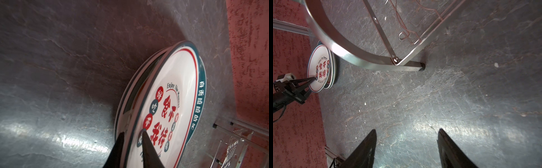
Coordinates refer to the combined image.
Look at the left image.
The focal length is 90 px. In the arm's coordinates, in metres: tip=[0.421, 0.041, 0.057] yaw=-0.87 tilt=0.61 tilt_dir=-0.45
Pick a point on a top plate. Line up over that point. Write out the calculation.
Top plate: at (174, 87)
Going straight down, the gripper lands at: (116, 115)
Error right in the image ≈ 0.092 m
Error up in the image ≈ 0.030 m
Image right, in the arm's axes = (cos(yaw), sin(yaw)) = (cos(-0.87), sin(-0.87)) = (0.645, -0.764)
Image up, in the arm's axes = (-sin(yaw), cos(yaw)) = (0.764, 0.645)
Move = error right × image right + error up × image up = 0.092 × (0.645, -0.764) + 0.030 × (0.764, 0.645) = (0.082, -0.051) m
Goal = tip + move = (0.421, 0.041) + (0.082, -0.051) = (0.503, -0.010) m
Distance to move = √(0.082² + (-0.051)²) = 0.097 m
Lined up already (within 0.02 m)? 0.097 ≥ 0.02, so no
